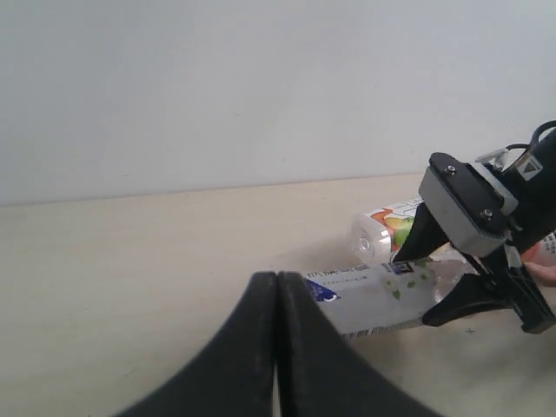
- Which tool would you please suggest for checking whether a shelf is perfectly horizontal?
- A spirit level
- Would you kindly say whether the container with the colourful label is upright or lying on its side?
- It is lying on its side.
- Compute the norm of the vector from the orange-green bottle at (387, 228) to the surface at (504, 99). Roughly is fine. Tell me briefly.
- About 51cm, straight-line.
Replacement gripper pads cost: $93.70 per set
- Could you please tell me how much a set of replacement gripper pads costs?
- A set of replacement gripper pads costs $93.70.
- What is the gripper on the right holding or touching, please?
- A whitish object with dark markings
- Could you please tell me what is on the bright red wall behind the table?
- The wall behind the table is actually plain white, not red, and nothing is on it.
